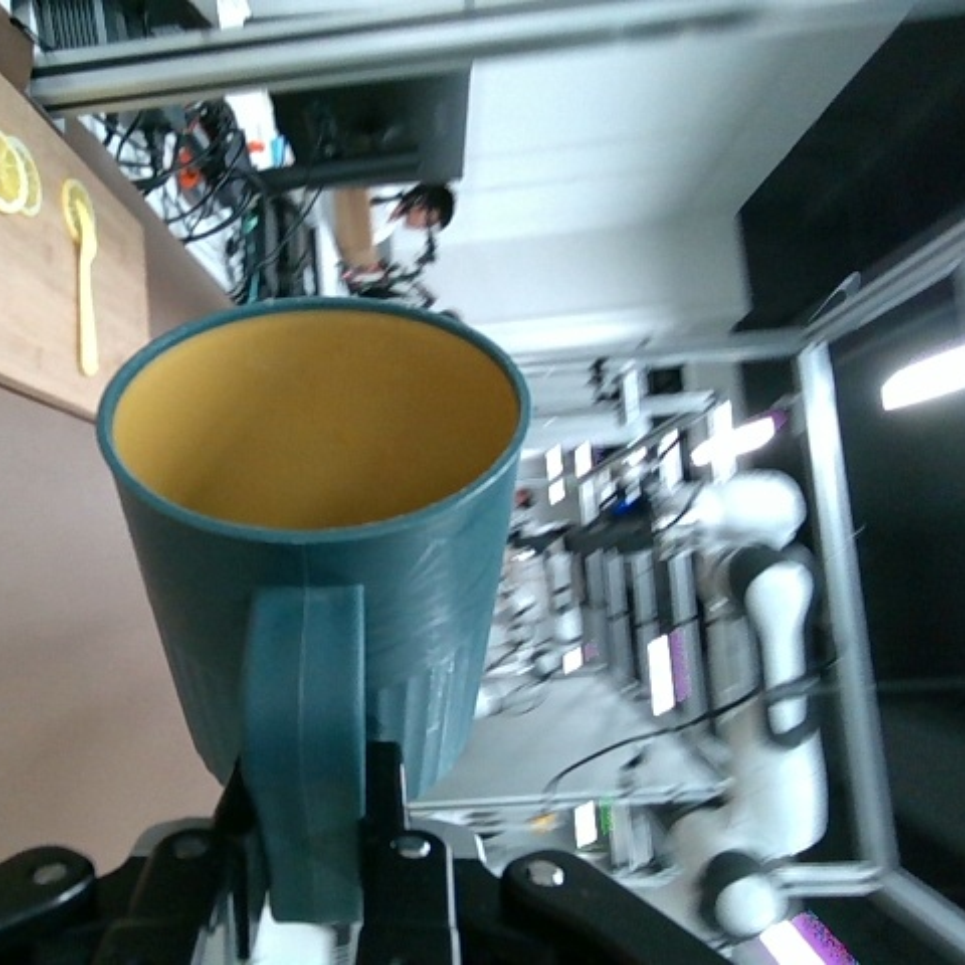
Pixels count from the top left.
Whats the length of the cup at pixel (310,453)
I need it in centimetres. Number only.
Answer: 10.2
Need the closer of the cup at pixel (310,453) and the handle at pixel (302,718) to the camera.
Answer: handle
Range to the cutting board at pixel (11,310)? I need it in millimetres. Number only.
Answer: 578
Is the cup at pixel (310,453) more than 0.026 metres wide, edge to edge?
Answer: yes
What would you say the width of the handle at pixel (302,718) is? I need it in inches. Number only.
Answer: 0.7
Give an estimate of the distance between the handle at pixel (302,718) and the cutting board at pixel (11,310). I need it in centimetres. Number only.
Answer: 56.5
